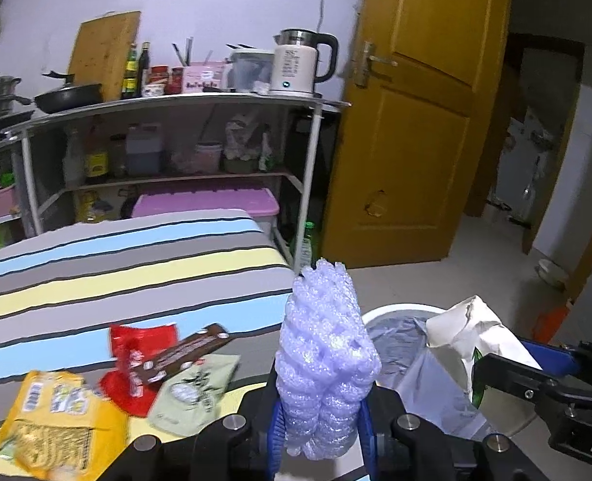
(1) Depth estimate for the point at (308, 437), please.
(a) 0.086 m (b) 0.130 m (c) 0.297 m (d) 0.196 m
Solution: a
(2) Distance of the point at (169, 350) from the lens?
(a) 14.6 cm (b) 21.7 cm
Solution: b
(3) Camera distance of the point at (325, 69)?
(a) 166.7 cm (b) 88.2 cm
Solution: b
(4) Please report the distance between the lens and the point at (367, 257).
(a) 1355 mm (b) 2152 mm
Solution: a
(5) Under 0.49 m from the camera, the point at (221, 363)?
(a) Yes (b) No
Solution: a
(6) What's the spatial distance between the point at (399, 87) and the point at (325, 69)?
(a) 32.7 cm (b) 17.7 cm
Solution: a
